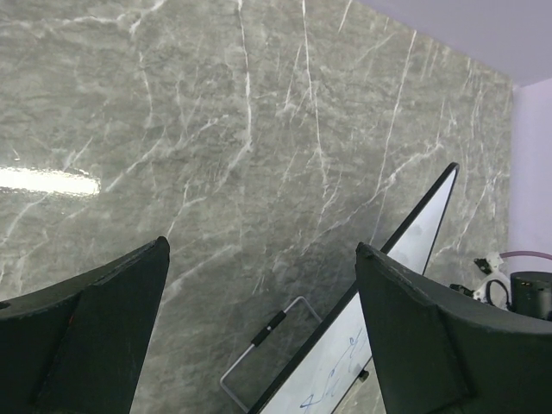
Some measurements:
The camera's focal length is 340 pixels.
The point at (332, 218) is it farther from camera than the point at (373, 275)? Return JSON.
Answer: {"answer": true}
In this picture, how far from the camera is the point at (52, 360)? [centimetres] Return JSON.
Answer: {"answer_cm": 7.3}
How far away does the point at (21, 254) sit from the point where this was shot? [centimetres] Return JSON.
Answer: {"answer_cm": 32.1}
